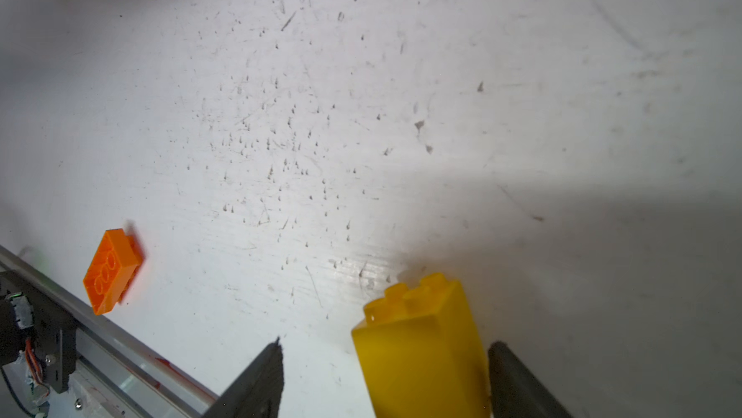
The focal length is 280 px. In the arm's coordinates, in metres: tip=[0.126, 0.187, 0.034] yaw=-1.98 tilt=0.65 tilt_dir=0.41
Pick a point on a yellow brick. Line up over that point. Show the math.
Yellow brick: pixel (420, 362)
Spot straight below the gripper: (383, 356)
Error right in the image ≈ 0.015 m
Error up in the image ≈ 0.005 m (measured in the arm's xy plane; from this camera angle, the point appears below the landing spot)
Image right, in the arm's axes = (cos(yaw), sin(yaw)) = (cos(-1.98), sin(-1.98)) = (-0.398, -0.917)
Image up, in the arm's axes = (-sin(yaw), cos(yaw)) = (0.917, -0.398)
Move = error right * image right + error up * image up = 0.015 * (-0.398, -0.917) + 0.005 * (0.917, -0.398) = (-0.001, -0.016) m
Target = tip + move = (0.126, 0.187) + (-0.001, -0.016) = (0.125, 0.171) m
Distance to move = sqrt((-0.001)^2 + (-0.016)^2) = 0.016 m
Lined up before moving (within 0.02 m)? 0.016 < 0.02, so yes
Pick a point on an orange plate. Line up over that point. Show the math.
Orange plate: pixel (112, 270)
Spot straight below the gripper: (383, 356)
Error right in the image ≈ -0.228 m
Error up in the image ≈ -0.004 m
Image right, in the arm's axes = (cos(yaw), sin(yaw)) = (cos(-1.98), sin(-1.98)) = (-0.398, -0.917)
Image up, in the arm's axes = (-sin(yaw), cos(yaw)) = (0.917, -0.398)
Move = error right * image right + error up * image up = -0.228 * (-0.398, -0.917) + (-0.004) * (0.917, -0.398) = (0.087, 0.211) m
Target = tip + move = (0.126, 0.187) + (0.087, 0.211) = (0.213, 0.398) m
Distance to move = sqrt(0.087^2 + 0.211^2) = 0.228 m
Lined up before moving (within 0.02 m)? 0.228 >= 0.02, so no
